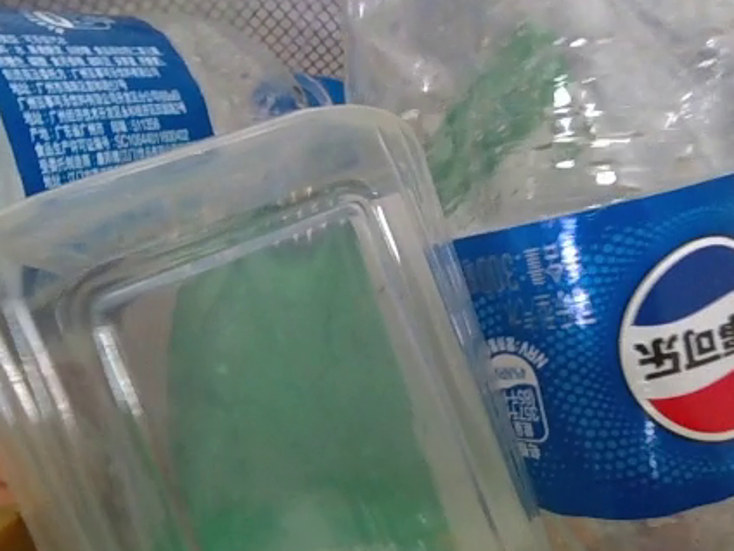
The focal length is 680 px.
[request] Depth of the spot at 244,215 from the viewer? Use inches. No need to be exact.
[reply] about 4in
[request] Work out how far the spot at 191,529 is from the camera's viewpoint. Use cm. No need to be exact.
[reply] about 9cm
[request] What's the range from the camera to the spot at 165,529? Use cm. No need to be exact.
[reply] about 8cm
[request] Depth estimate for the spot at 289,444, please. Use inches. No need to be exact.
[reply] about 4in
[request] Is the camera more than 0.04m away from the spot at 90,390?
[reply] yes
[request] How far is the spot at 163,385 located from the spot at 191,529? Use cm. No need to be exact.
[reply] about 2cm
